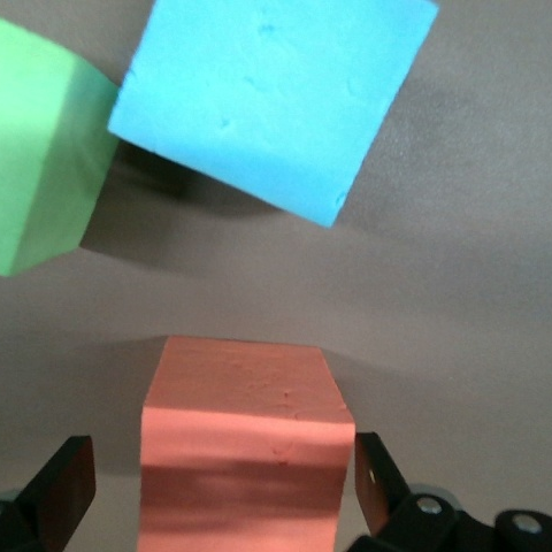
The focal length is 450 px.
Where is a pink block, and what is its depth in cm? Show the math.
Pixel: (247, 424)
Opposite edges: (142, 443), (351, 449)
Size in pixels = √((351 − 142)² + (449 − 443)²) = 209 px
True size ≈ 6.0 cm
Depth = focal length × true size ÷ size in pixels = 450 × 6.0 ÷ 209 = 12.9 cm
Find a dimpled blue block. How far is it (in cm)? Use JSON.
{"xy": [268, 97], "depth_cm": 10.6}
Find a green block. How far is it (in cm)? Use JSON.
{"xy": [0, 146], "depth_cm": 10.8}
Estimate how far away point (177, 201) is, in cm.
16.9
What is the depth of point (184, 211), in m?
0.169
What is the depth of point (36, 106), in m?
0.106
